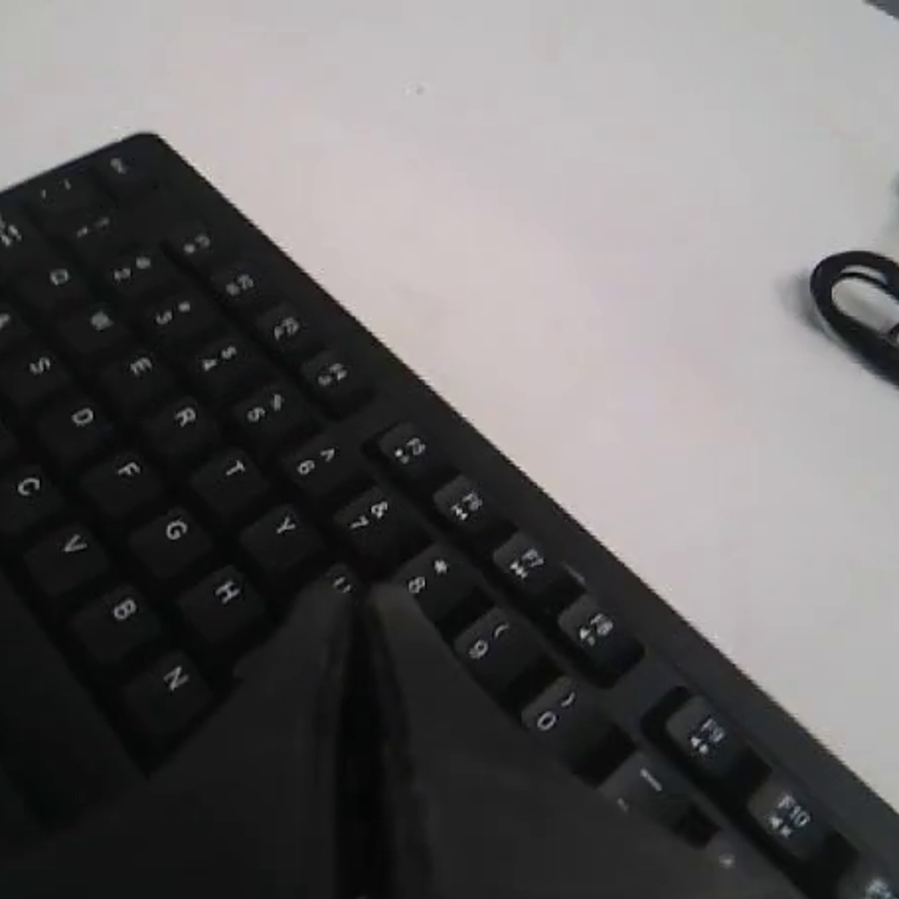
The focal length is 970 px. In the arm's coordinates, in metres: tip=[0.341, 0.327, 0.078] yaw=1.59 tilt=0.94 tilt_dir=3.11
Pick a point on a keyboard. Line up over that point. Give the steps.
Keyboard: at (44, 449)
Where the gripper would land: (302, 852)
Error right in the image ≈ -0.061 m
Error up in the image ≈ 0.081 m
Image right, in the arm's axes = (cos(yaw), sin(yaw)) = (cos(1.59), sin(1.59)) = (-0.019, 1.000)
Image up, in the arm's axes = (-sin(yaw), cos(yaw)) = (-1.000, -0.019)
Move = error right × image right + error up × image up = -0.061 × (-0.019, 1.000) + 0.081 × (-1.000, -0.019) = (-0.080, -0.063) m
Target = tip + move = (0.341, 0.327) + (-0.080, -0.063) = (0.261, 0.264) m
Length of the move = √((-0.080)² + (-0.063)²) = 0.102 m
Lined up before moving (within 0.02 m)? 0.102 ≥ 0.02, so no
